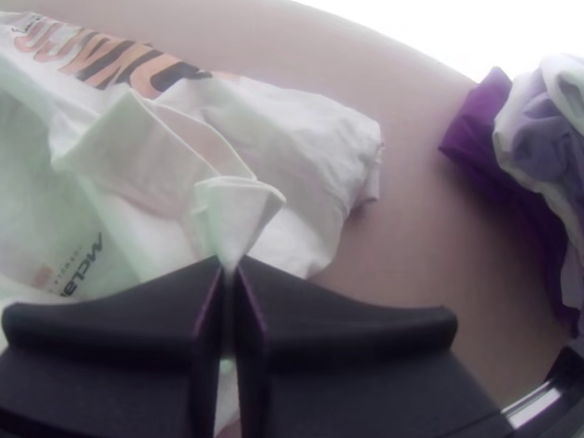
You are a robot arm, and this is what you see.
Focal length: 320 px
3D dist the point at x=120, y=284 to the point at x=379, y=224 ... 18.1cm
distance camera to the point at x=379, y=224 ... 23.1cm
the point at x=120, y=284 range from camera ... 17.4cm
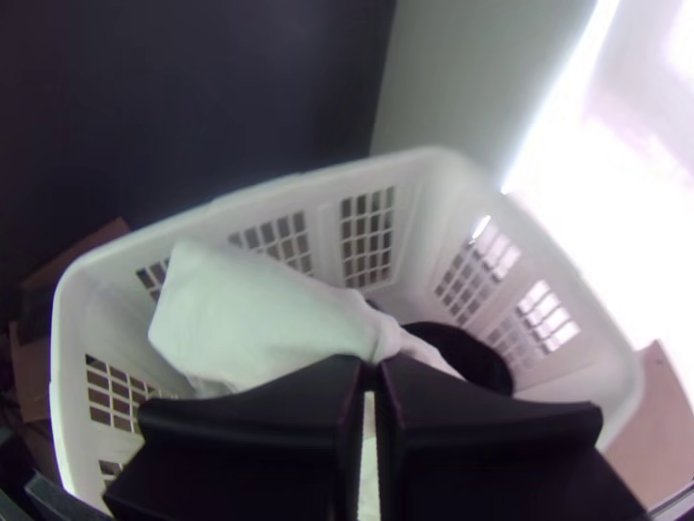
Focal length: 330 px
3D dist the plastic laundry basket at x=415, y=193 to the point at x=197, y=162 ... 71.1cm
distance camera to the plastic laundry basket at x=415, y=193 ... 45.0cm
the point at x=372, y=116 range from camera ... 106.0cm
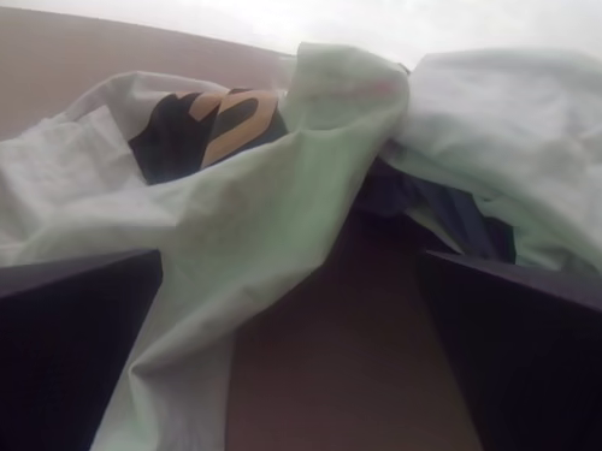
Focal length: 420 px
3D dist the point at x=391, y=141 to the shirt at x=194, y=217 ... 12.7cm
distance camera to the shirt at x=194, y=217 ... 22.9cm
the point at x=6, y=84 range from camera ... 38.9cm
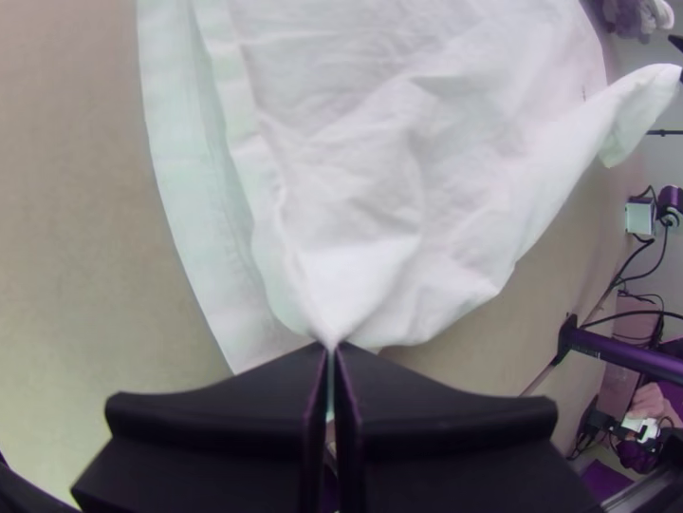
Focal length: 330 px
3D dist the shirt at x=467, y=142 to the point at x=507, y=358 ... 19.9cm
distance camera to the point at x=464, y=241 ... 19.9cm
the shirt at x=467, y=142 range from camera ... 20.8cm
